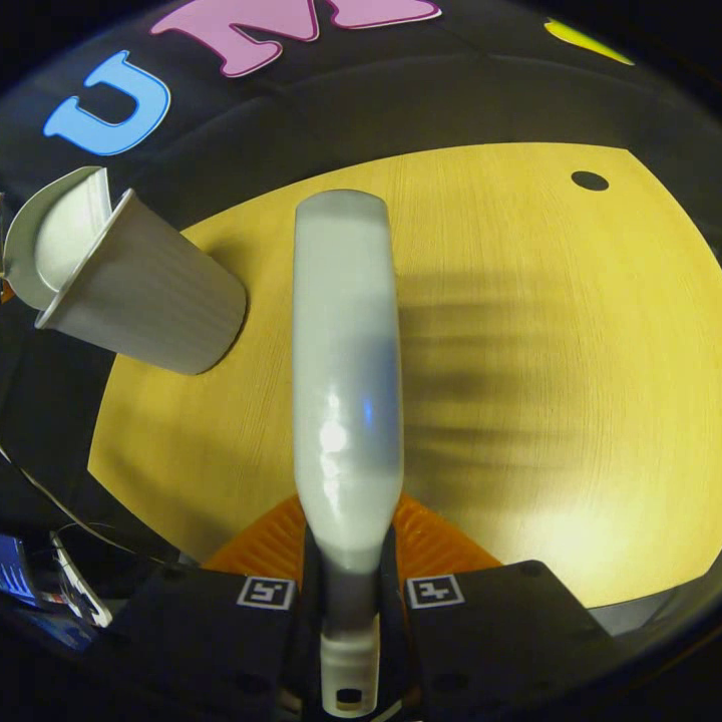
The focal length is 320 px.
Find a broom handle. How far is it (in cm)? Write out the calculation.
Position in the image: (344, 382)
Opposite edges: (294, 454), (402, 453)
Span in the image = √((402 − 294)² + (454 − 453)²) = 108 px
Physical span ≈ 3.5 cm
Depth = focal length × physical span / span in the image = 320 × 3.5 / 108 = 10.4 cm
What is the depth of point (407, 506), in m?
0.116
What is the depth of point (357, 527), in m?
0.093
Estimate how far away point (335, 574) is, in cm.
9.1
